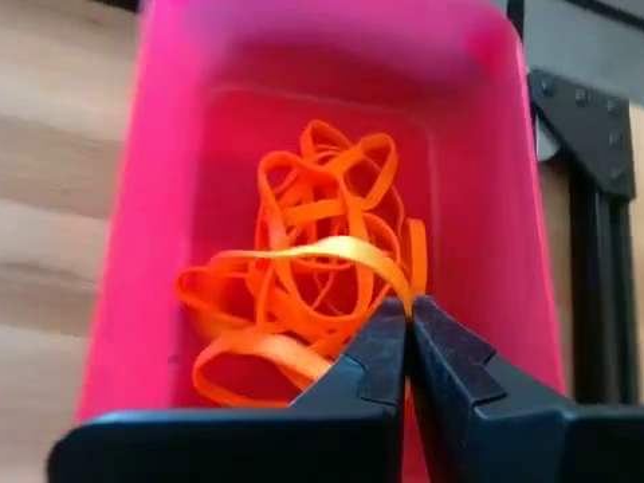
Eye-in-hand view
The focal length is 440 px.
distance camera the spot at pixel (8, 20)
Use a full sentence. From the viewpoint of this photo, the spot at pixel (8, 20) is 192mm away.
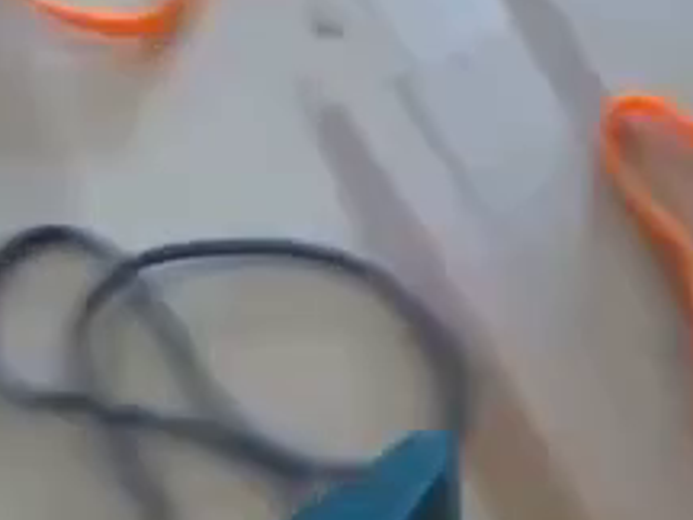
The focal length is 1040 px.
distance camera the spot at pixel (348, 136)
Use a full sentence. From the viewpoint of this photo, the spot at pixel (348, 136) is 196mm away.
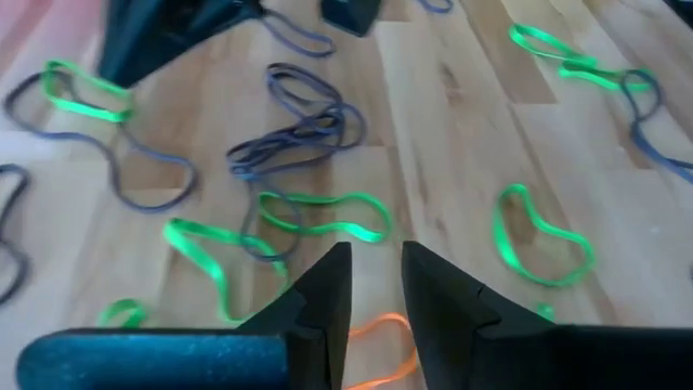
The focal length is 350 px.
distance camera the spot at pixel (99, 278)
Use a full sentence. From the viewpoint of this photo, the spot at pixel (99, 278) is 170mm away.
